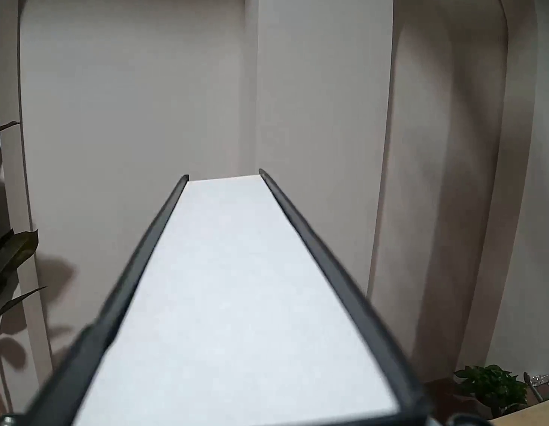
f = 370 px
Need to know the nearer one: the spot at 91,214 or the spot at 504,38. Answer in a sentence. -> The nearer to the camera, of the spot at 91,214 and the spot at 504,38, is the spot at 91,214.
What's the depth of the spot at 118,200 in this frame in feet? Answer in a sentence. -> Seen from the camera, the spot at 118,200 lies at a depth of 4.3 feet.
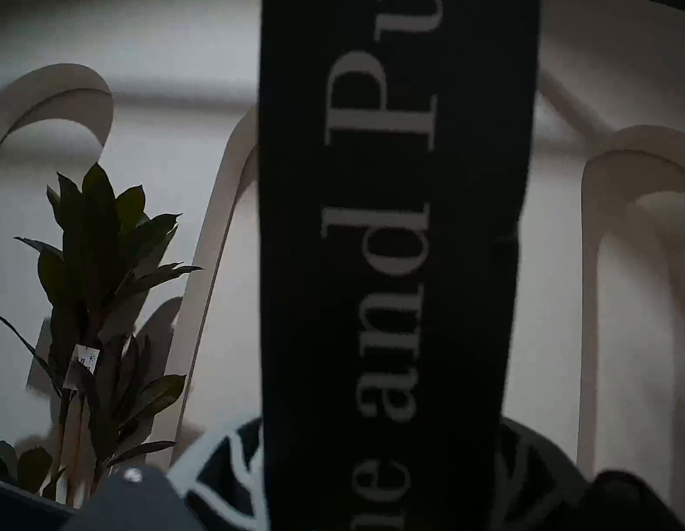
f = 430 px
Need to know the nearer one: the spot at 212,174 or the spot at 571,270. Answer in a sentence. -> The nearer to the camera, of the spot at 212,174 and the spot at 571,270, is the spot at 571,270.
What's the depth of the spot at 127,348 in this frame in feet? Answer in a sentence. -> Seen from the camera, the spot at 127,348 lies at a depth of 4.4 feet.
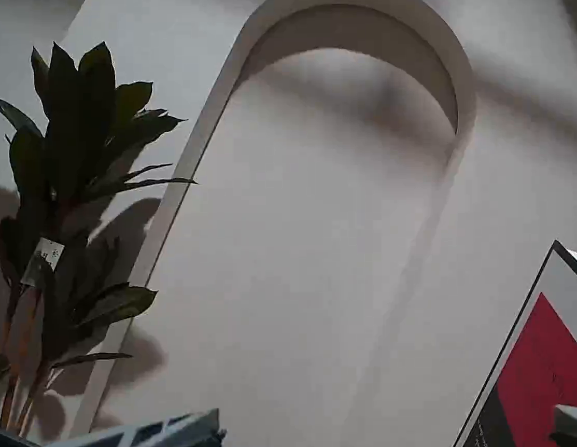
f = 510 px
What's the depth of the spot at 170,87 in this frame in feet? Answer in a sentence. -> Seen from the camera, the spot at 170,87 lies at a depth of 5.3 feet.
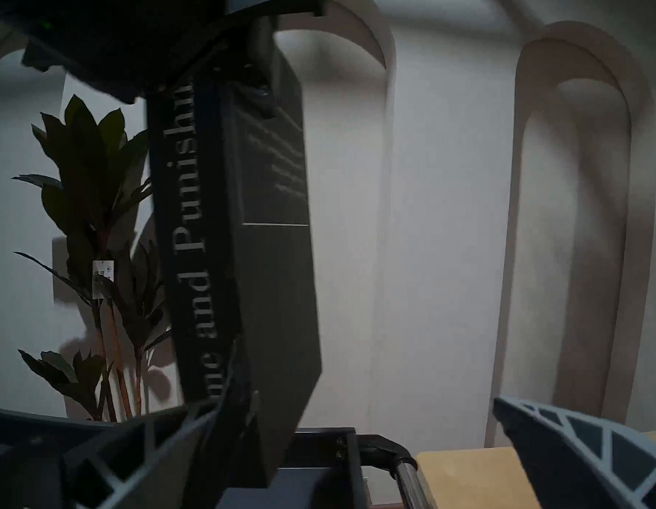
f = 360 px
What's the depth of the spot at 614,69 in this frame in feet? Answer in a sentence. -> Seen from the camera, the spot at 614,69 lies at a depth of 5.0 feet.
